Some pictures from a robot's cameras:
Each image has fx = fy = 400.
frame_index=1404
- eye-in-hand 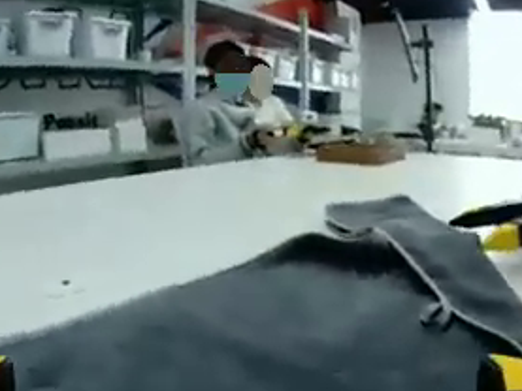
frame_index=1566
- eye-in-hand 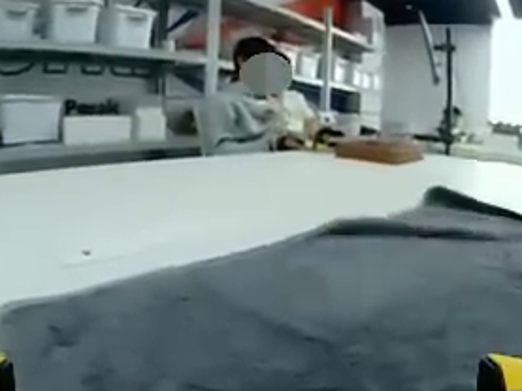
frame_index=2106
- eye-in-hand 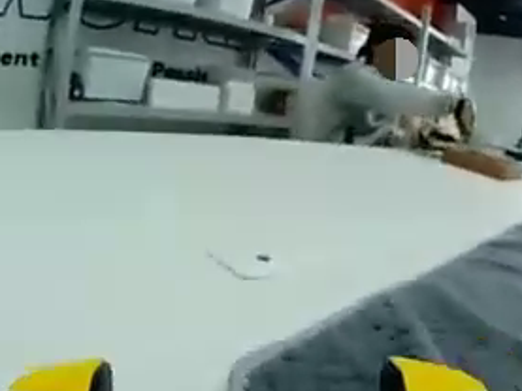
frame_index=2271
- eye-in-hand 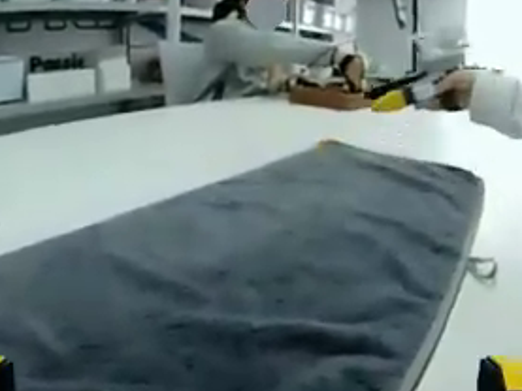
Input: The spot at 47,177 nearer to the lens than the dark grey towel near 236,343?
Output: No.
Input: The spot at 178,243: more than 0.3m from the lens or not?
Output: Yes.
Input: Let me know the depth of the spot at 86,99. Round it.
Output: 2.2m.
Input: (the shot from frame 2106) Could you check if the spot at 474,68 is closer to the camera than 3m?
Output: No.
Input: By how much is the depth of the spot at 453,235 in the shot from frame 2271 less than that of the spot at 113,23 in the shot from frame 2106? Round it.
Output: 1.8m.
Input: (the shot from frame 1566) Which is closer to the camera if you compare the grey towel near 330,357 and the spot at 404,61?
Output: The grey towel near 330,357.
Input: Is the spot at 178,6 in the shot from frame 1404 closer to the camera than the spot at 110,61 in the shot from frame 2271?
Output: No.
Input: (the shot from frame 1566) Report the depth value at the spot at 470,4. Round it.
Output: 5.0m.
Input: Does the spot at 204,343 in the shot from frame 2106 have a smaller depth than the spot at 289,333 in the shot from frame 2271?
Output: Yes.
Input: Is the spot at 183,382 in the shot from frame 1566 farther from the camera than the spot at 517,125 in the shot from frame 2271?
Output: No.
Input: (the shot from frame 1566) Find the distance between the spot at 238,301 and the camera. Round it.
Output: 0.3m.
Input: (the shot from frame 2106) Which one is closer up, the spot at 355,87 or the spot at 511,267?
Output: The spot at 511,267.
